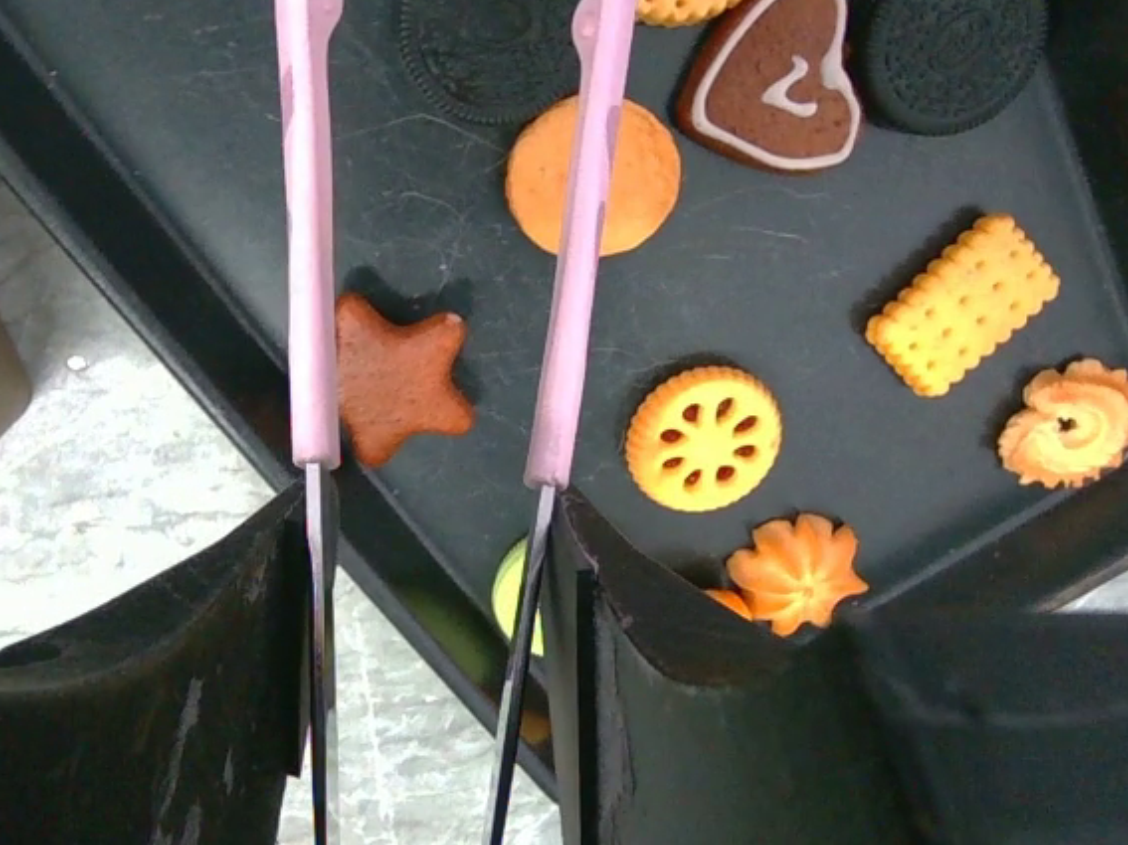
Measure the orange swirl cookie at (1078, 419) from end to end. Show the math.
Real span ≈ 3.9 cm
Opposite edges: (1044, 485), (1105, 369)
Span in pixels = √((1105 - 1044)² + (485 - 369)²) = 131 px
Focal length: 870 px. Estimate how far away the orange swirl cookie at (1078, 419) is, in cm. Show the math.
Distance from the camera = focal length · real span / span in pixels = 870 · 3.9 / 131 = 25.9 cm
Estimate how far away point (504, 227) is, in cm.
22.7
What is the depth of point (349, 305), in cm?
21.9
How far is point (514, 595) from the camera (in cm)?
25.9
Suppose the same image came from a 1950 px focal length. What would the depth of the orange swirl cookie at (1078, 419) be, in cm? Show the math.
Distance from the camera = focal length · real span / span in pixels = 1950 · 3.9 / 131 = 58.1 cm
